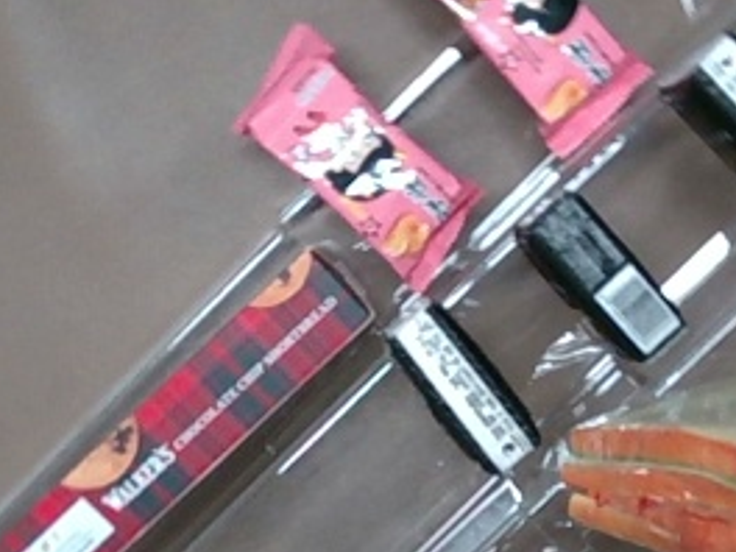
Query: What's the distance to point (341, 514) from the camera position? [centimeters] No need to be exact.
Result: 56 cm
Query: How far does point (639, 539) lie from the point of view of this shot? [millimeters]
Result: 379 mm
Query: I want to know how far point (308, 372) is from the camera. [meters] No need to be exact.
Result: 0.47 m
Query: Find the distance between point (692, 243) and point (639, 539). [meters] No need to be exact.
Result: 0.22 m
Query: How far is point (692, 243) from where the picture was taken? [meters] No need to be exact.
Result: 0.56 m
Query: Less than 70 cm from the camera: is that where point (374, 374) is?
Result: Yes
